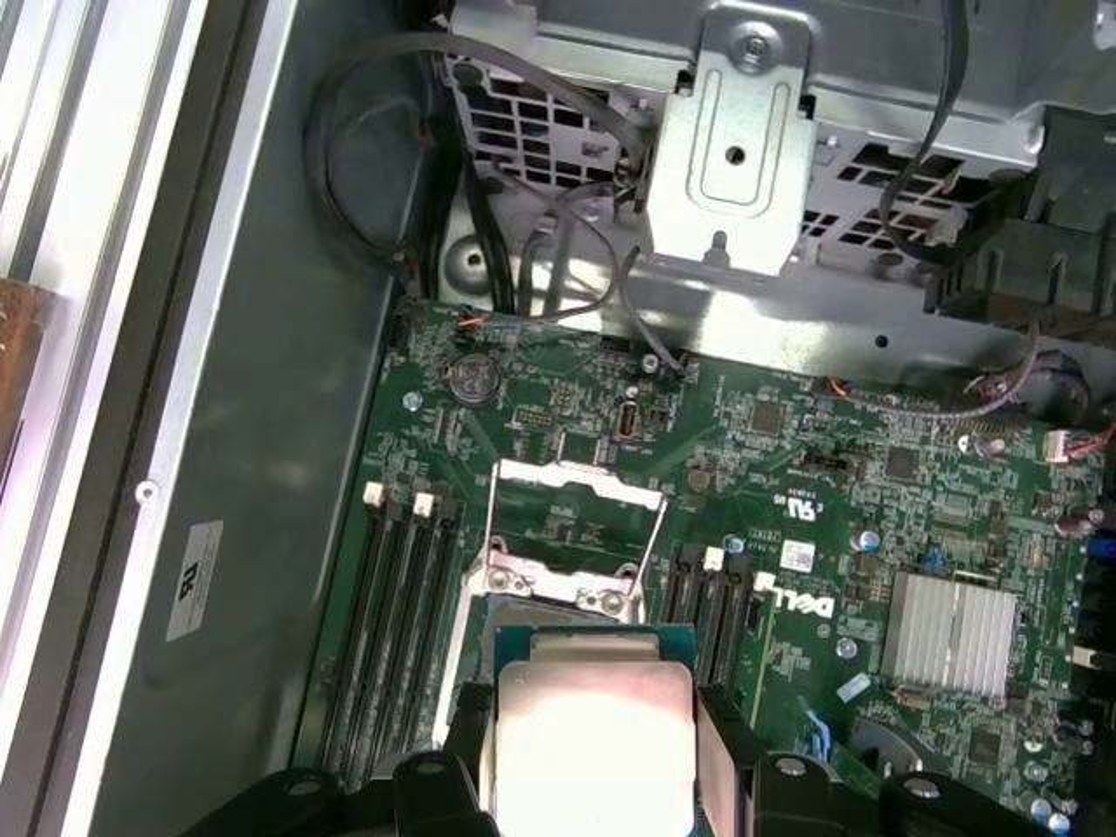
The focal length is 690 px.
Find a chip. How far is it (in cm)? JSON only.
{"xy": [900, 466], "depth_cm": 28.6}
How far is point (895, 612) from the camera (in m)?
0.276
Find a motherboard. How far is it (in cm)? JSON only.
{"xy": [869, 565], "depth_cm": 27.8}
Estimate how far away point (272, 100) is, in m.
0.147
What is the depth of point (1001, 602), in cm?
27.0
